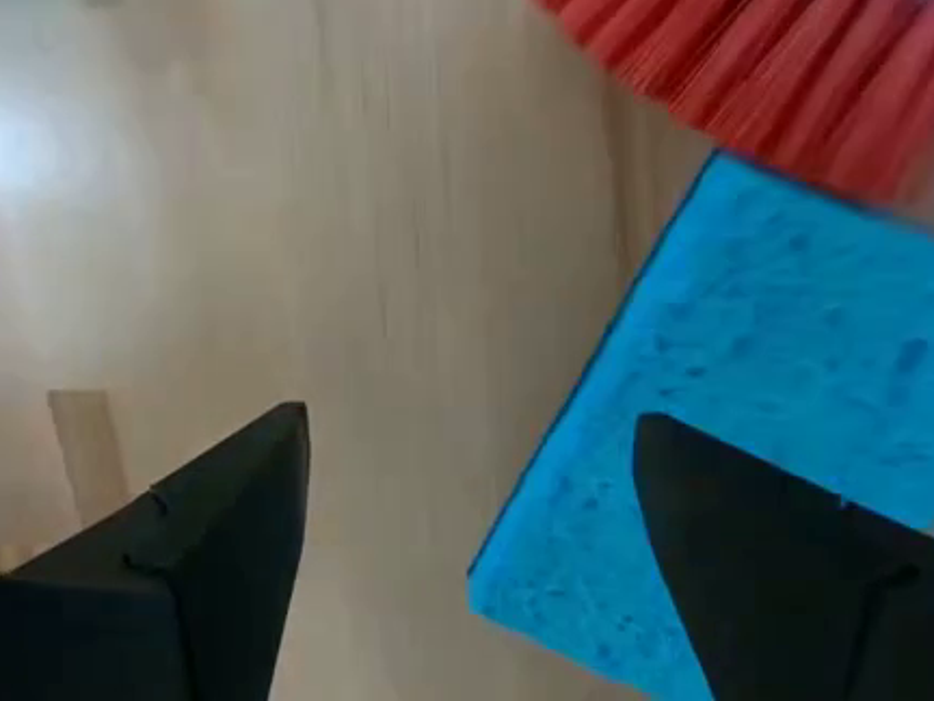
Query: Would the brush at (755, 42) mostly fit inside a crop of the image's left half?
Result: no
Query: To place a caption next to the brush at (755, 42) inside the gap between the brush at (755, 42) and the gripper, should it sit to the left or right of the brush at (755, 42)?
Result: left
